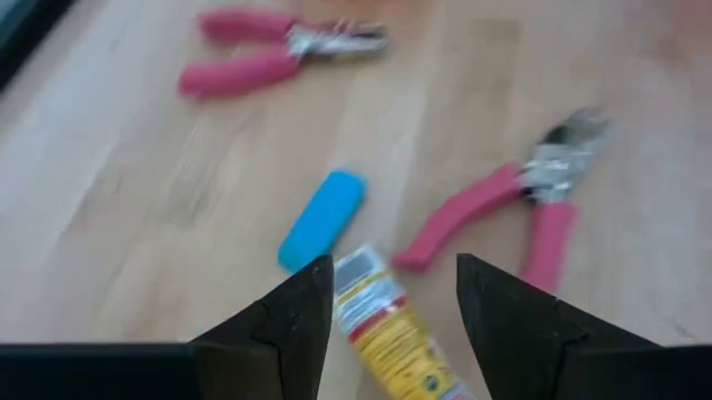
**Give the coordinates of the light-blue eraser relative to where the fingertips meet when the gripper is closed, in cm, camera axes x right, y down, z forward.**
(-2.7, -1.3, 6.5)

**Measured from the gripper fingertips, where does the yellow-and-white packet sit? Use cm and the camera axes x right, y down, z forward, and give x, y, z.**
(0.3, 3.1, 3.1)

